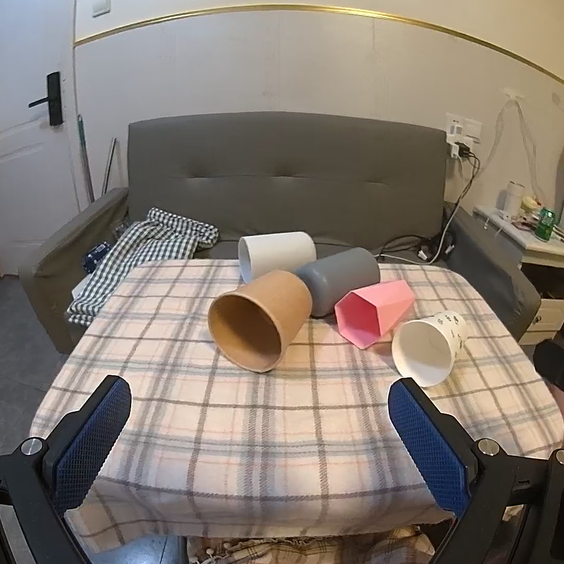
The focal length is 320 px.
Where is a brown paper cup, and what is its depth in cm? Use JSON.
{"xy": [254, 321], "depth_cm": 37.8}
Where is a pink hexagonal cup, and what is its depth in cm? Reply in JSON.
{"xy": [369, 311], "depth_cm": 34.7}
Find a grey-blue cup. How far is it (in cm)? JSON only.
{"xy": [332, 277], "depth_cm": 37.5}
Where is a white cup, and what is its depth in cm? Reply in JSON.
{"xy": [424, 344], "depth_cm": 29.2}
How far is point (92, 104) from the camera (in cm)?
102.3
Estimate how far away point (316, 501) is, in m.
0.202
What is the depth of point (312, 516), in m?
0.202
